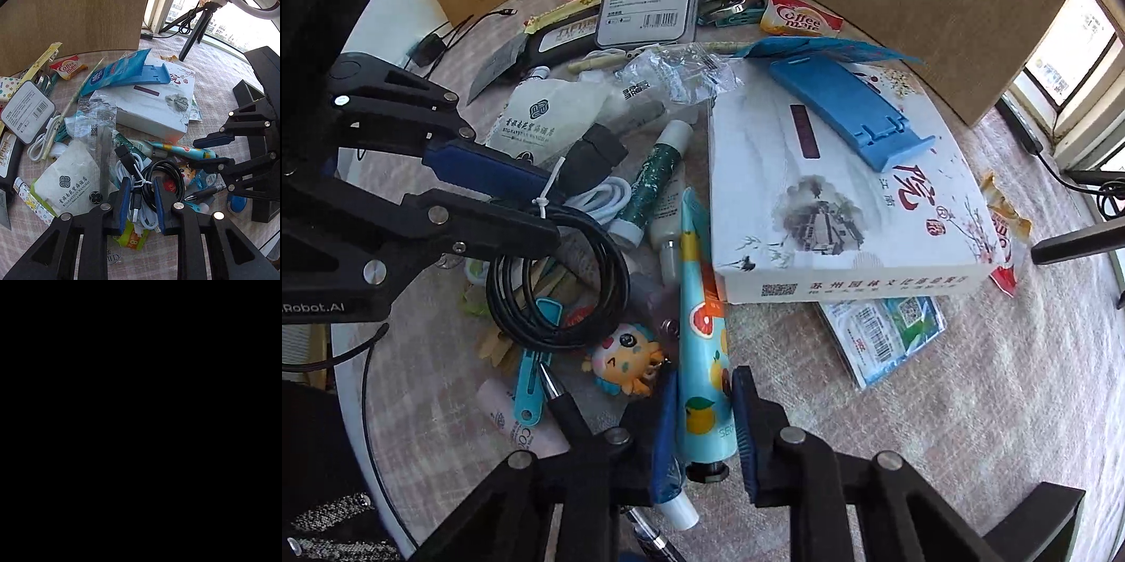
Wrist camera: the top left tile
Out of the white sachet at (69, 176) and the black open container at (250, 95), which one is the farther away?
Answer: The black open container
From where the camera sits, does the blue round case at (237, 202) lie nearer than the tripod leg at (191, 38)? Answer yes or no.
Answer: Yes
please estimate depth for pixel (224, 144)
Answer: 14.2 cm
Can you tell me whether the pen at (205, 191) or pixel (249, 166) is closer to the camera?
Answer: Pixel (249, 166)
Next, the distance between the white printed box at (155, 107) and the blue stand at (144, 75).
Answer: 4.9 cm
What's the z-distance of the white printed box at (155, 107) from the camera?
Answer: 14.7 cm
